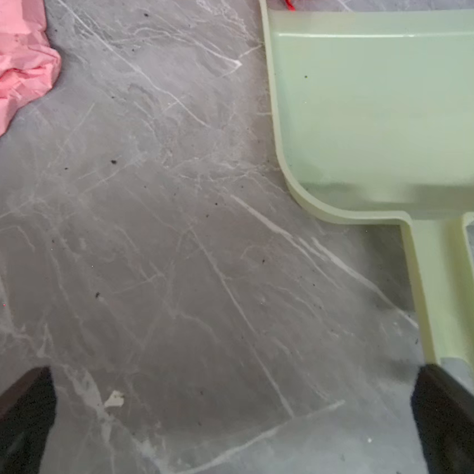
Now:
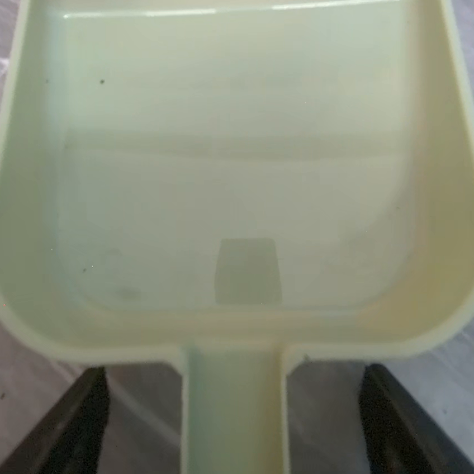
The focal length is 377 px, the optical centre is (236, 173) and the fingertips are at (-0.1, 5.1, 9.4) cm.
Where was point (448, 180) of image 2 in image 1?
out of view
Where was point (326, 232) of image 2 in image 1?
[457, 168]
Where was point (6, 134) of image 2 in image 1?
[276, 99]
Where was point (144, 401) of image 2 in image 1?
[351, 265]
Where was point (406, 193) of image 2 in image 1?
out of view
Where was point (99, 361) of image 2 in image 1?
[361, 219]
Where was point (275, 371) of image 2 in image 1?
[459, 224]
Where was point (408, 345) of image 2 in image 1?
out of view
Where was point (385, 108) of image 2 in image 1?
out of view
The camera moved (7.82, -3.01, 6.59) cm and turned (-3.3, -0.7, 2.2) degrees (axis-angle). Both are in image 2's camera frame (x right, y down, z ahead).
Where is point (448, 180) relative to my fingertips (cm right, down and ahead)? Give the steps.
In image 1: out of view, so can't triangulate
Estimated depth: about 10.2 cm
Right of the camera = (x - centre x) * depth / focal length = (448 - 236) * 10.2 / 377 = 5.7 cm
Down from the camera = (y - centre y) * depth / focal length = (180 - 173) * 10.2 / 377 = 0.2 cm
Offset = (right, down, depth) - fingertips = (5.7, 0.2, 10.2) - (-0.1, 5.1, 9.4) = (5.8, -4.9, 0.8) cm
Would closing now pinch that exact spot? no
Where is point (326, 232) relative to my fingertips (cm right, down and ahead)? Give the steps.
In image 1: (457, 168)
Lens distortion: small
Without the rotation = (457, 168) rotated by (3.3, 0.7, -2.2) degrees = (463, 137)
Parallax in x = 463 - 326 = 137 px
Pixels from centre = 463 - 236 = 227 px
Depth = (focal length * move right - pixels from centre * move ahead) / parallax = (377 * 7.82 - 227 * 6.59) / 137 = (2948.14 - 1495.93) / 137 = 1452.21 / 137 = 10.6 cm
Right of the camera = (x - centre x) * depth / focal length = (326 - 236) * 10.6 / 377 = 2.5 cm
Down from the camera = (y - centre y) * depth / focal length = (232 - 173) * 10.6 / 377 = 1.7 cm
Offset = (right, down, depth) - fingertips = (2.5, 1.7, 10.6) - (-0.1, 5.1, 9.4) = (2.6, -3.4, 1.2) cm
Would closing now pinch that exact spot? no
